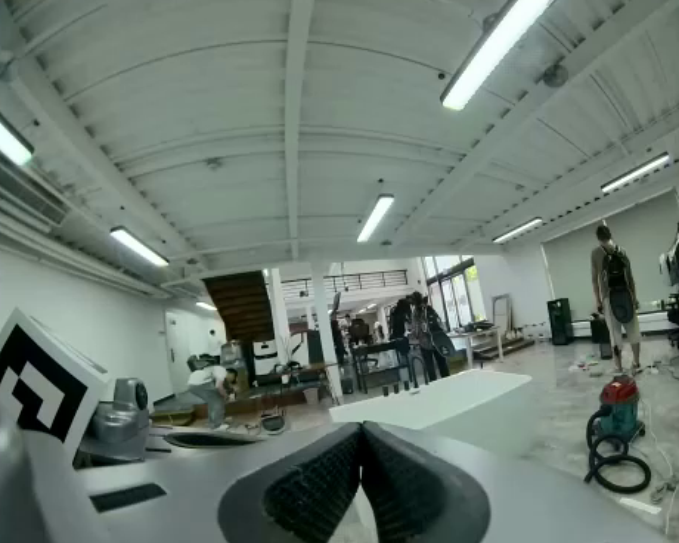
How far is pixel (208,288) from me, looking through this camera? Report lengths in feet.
16.1

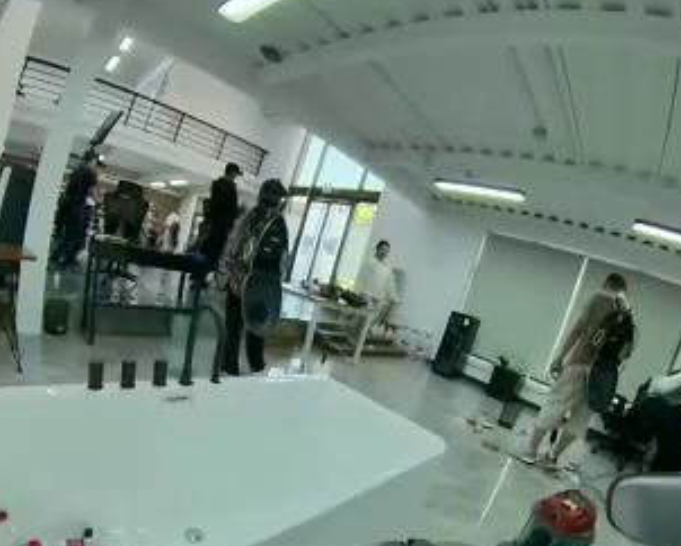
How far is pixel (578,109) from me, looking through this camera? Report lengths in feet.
8.0

